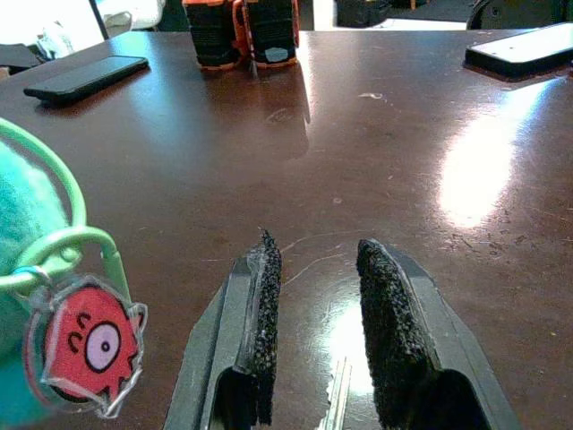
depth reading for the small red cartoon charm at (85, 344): 10.0 centimetres
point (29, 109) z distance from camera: 47.1 centimetres
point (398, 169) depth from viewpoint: 27.6 centimetres
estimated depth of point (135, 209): 27.4 centimetres
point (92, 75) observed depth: 49.9 centimetres
